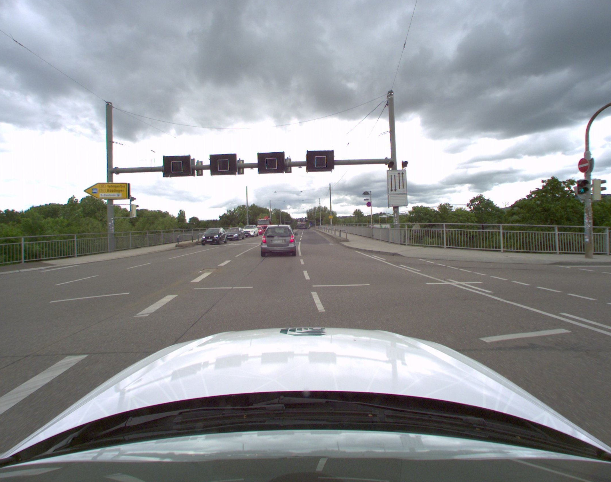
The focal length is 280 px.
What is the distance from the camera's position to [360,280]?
25.9 feet

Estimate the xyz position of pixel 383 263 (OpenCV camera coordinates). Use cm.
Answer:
(307, 86, 1118)

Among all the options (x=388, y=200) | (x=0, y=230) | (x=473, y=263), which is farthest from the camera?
(x=0, y=230)

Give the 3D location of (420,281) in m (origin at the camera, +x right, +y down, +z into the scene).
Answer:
(3.09, 1.08, 7.67)

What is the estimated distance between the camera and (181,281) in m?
8.16

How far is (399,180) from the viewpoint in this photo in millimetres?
18241

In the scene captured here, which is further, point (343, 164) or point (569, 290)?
point (343, 164)

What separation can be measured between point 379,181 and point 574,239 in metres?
11.3

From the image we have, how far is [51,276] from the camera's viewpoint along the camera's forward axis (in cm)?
1009

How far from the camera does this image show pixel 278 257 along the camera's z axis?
13351 mm

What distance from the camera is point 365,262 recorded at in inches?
448

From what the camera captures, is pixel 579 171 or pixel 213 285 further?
pixel 579 171

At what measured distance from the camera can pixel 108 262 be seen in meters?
13.5

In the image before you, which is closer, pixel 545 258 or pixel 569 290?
pixel 569 290

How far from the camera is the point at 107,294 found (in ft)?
22.6

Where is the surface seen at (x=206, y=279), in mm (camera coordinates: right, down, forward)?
(-3040, 1141, 8498)

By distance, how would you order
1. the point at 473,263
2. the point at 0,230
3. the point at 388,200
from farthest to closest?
1. the point at 0,230
2. the point at 388,200
3. the point at 473,263

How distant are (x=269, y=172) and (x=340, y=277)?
12362 millimetres

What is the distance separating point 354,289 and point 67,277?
33.0 ft

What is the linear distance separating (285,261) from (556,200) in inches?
769

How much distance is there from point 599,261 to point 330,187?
5571 cm

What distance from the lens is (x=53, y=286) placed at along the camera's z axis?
8093mm

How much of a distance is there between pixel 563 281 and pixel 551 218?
1438 cm
